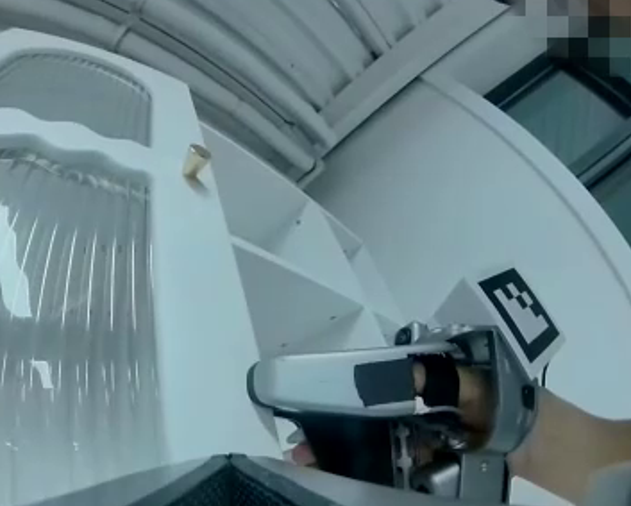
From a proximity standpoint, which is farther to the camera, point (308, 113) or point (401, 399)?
point (308, 113)

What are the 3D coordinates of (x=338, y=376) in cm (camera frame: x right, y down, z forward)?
(1.3, 5.4, 11.7)

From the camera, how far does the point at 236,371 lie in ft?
0.405

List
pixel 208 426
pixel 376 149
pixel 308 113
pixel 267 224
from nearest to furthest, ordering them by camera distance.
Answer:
pixel 208 426, pixel 267 224, pixel 308 113, pixel 376 149

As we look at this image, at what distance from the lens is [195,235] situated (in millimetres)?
158

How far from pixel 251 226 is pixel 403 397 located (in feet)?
2.054

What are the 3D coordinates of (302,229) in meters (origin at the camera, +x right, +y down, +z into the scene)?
(-0.030, -0.058, 0.695)

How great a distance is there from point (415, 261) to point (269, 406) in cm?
111.5

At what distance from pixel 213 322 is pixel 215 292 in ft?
0.062

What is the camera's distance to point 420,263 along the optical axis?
112.9cm

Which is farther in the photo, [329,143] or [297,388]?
[329,143]

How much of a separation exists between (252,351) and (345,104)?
1643mm

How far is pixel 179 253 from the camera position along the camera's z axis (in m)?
0.142

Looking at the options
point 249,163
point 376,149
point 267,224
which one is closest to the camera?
point 249,163

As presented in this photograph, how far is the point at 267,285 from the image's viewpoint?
1.187 ft

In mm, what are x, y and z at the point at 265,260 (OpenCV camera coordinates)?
(-58, 7, 321)

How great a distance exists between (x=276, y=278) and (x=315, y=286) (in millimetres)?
77

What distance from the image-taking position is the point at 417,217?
121.3 cm

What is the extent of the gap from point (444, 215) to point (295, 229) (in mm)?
732

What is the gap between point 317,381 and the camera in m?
0.115

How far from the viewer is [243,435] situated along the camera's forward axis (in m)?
0.104

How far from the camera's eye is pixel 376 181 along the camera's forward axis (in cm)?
139.8

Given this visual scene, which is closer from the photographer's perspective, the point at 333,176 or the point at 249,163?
the point at 249,163
